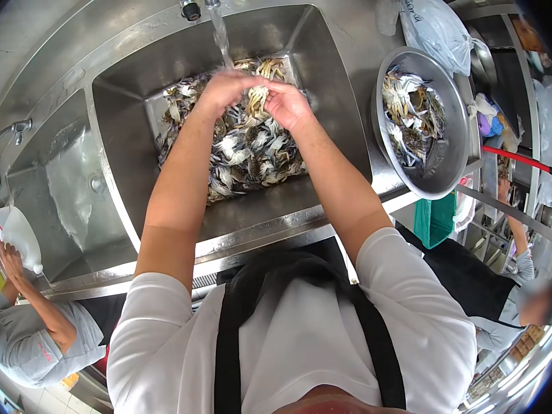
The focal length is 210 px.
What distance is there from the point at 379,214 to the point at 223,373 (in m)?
0.30

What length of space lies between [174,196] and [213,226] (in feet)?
1.75

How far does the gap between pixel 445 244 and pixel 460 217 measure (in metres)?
0.20

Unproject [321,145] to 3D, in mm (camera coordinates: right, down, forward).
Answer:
(83, -112, 368)

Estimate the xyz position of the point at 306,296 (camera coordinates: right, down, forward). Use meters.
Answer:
(0.039, 0.108, 0.241)

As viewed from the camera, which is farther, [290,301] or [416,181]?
[416,181]

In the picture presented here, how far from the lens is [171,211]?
0.28 m

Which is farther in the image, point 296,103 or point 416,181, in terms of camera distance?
point 416,181

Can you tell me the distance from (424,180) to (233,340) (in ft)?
1.85

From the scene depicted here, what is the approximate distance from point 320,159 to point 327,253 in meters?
0.29

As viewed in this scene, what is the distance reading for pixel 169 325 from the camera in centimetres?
17.7

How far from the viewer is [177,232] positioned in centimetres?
27.9

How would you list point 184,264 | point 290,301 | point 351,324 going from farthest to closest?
point 184,264 > point 290,301 > point 351,324

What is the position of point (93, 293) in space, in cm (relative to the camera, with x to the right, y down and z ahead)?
(-59.1, 28.6, 45.6)

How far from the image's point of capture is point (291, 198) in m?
0.78

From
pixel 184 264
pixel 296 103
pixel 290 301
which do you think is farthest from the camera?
pixel 296 103

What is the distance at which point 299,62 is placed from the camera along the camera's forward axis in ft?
2.18

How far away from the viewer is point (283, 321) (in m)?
0.21

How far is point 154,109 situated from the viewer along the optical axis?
66.5cm

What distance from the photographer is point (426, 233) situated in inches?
39.76

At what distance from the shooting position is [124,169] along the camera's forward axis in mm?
518

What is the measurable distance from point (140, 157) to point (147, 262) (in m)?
0.52
